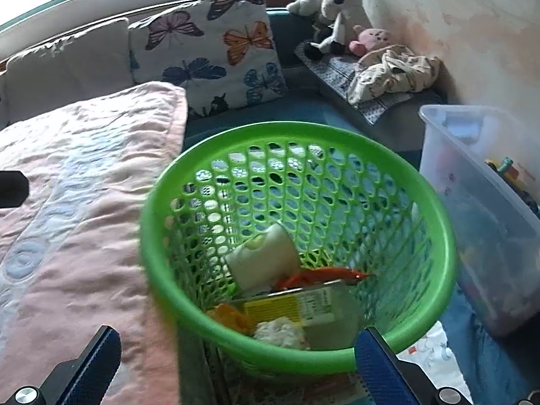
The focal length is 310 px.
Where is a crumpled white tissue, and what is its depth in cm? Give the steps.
Location: (279, 333)
Edge pixels: (257, 326), (305, 337)
Span in the image = √((305 - 257)² + (337 - 326)²) = 49 px
Physical span ≈ 4.9 cm
Depth = focal length · physical span / span in the image = 310 · 4.9 / 49 = 31.0 cm
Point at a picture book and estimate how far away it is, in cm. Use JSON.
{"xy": [302, 404], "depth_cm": 37.6}
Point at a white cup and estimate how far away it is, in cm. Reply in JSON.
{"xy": [263, 254], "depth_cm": 38.0}
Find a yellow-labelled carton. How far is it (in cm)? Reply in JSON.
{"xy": [302, 310], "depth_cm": 31.8}
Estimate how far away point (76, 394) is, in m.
0.075
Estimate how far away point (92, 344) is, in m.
0.094
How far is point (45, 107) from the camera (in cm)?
100.3
